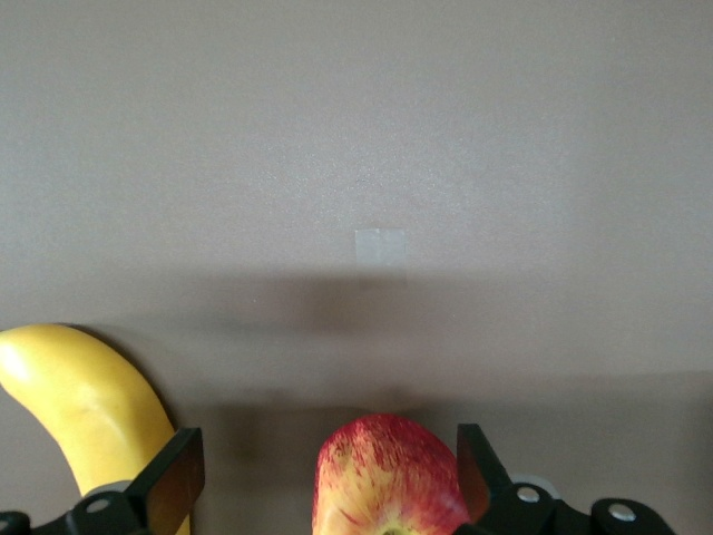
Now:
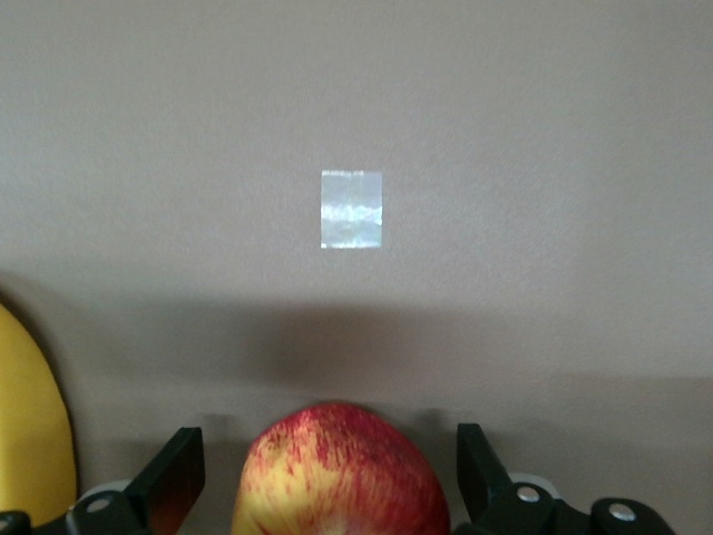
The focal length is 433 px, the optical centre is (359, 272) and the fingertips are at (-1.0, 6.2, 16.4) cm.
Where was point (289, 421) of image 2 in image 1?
[347, 431]
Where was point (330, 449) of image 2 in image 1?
[384, 455]
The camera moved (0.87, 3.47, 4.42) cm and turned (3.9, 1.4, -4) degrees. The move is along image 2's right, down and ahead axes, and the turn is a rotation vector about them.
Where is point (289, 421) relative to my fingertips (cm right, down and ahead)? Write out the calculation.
Same point in image 1: (347, 431)
Lens distortion: small
Without the rotation = (347, 431) rotated by (-3.9, -1.4, 4) degrees = (323, 464)
Parallax in y = 464 - 421 = 43 px
Pixels from centre = 464 - 272 = 192 px
Depth = (focal length * move down - pixels from centre * move ahead) / parallax = (433 * 3.47 - 192 * 4.42) / 43 = (1502.51 - 848.64) / 43 = 653.87 / 43 = 15.2 cm
Right of the camera = (x - centre x) * depth / focal length = (289 - 359) * 15.2 / 433 = -2.5 cm
Down from the camera = (y - centre y) * depth / focal length = (421 - 272) * 15.2 / 433 = 5.2 cm
Offset = (right, down, depth) - fingertips = (-2.5, 5.2, 15.2) - (-1.0, 6.2, 16.4) = (-1.5, -1.0, -1.2) cm
Is that point where the fingertips would close? maybe
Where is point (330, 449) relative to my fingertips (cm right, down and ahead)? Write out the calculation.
Same point in image 1: (384, 455)
Lens distortion: small
Without the rotation = (384, 455) rotated by (-3.9, -1.4, 4) degrees = (360, 492)
Parallax in y = 492 - 449 = 43 px
Pixels from centre = 492 - 272 = 220 px
Depth = (focal length * move down - pixels from centre * move ahead) / parallax = (433 * 3.47 - 220 * 4.42) / 43 = (1502.51 - 972.4) / 43 = 530.11 / 43 = 12.3 cm
Right of the camera = (x - centre x) * depth / focal length = (330 - 359) * 12.3 / 433 = -0.8 cm
Down from the camera = (y - centre y) * depth / focal length = (449 - 272) * 12.3 / 433 = 5.0 cm
Offset = (right, down, depth) - fingertips = (-0.8, 5.0, 12.3) - (-1.0, 6.2, 16.4) = (0.2, -1.2, -4.1) cm
Is that point where the fingertips would close? maybe
